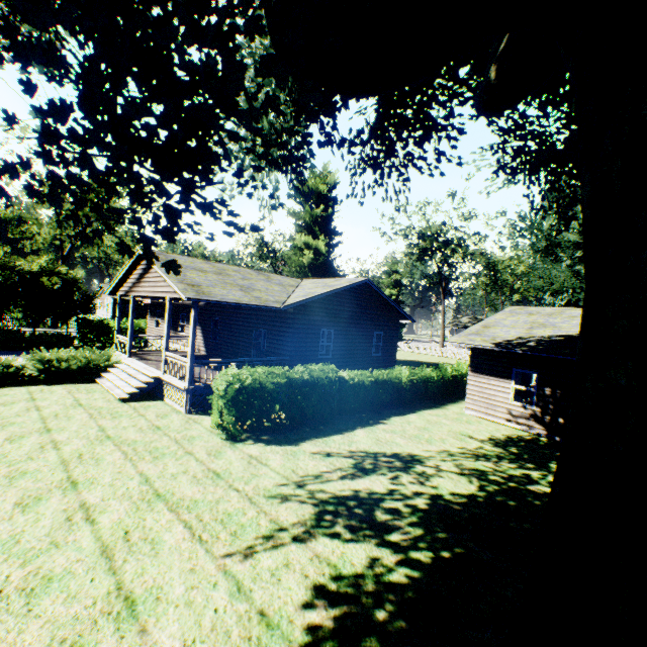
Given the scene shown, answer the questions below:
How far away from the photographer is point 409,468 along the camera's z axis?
31.2ft

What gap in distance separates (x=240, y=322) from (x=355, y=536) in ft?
48.2

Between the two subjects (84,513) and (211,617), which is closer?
(211,617)

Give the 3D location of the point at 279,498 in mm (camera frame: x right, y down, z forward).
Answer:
(-1003, 3999, 7375)

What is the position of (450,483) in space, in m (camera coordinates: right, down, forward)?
(3.46, 4.36, 8.81)

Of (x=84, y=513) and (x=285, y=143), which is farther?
(x=285, y=143)

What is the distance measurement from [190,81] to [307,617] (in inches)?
296

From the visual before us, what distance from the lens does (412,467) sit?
9.61 meters

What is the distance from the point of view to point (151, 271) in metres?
15.8

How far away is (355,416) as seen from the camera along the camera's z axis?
46.9 ft

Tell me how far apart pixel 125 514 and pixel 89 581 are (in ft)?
5.42

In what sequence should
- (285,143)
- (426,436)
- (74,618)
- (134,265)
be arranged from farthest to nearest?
(134,265) > (426,436) > (285,143) > (74,618)

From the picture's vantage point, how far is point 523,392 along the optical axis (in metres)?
20.0

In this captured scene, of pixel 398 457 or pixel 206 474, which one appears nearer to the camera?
pixel 206 474

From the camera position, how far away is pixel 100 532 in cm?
583

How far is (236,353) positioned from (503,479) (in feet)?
48.4

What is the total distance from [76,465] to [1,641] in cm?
477

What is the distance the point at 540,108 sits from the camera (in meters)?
7.88

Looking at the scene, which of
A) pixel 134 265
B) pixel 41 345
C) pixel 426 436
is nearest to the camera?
pixel 426 436

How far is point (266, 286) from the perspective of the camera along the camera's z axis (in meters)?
17.3

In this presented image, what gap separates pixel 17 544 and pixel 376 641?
19.4 feet

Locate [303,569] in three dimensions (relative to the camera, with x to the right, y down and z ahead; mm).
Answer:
(-328, 4093, 5379)

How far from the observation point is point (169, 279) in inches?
498
